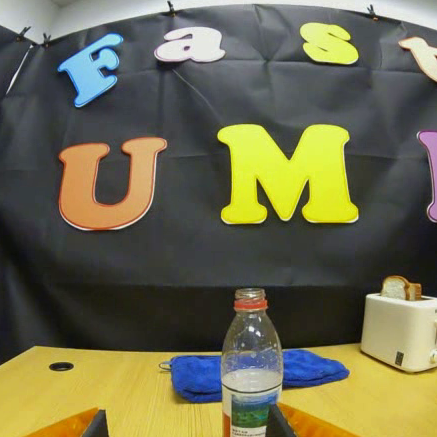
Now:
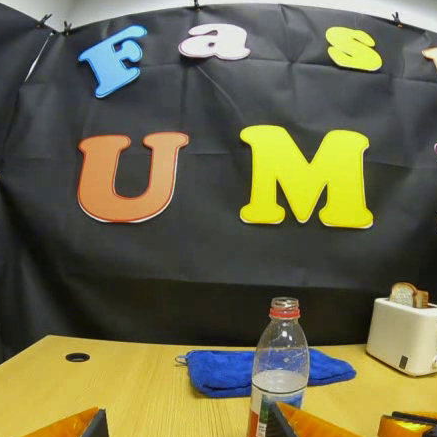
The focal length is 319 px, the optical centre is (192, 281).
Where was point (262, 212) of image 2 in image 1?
[244, 212]
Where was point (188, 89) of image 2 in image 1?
[165, 93]
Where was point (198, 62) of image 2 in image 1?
[174, 66]
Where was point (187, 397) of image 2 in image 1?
[169, 403]
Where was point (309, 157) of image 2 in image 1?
[289, 154]
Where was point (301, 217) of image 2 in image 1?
[284, 215]
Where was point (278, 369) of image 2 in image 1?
[249, 368]
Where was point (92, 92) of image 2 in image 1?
[71, 102]
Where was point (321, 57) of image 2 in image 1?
[297, 54]
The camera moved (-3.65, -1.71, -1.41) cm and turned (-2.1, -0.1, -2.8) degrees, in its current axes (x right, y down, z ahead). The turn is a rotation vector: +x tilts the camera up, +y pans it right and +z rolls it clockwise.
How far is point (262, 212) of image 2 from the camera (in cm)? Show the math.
In image 1: (244, 212)
Lens distortion: too large to triangulate
Estimated depth ≈ 73.1 cm
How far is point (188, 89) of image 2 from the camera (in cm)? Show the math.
In image 1: (165, 93)
Lens distortion: too large to triangulate
Estimated depth ≈ 75.7 cm
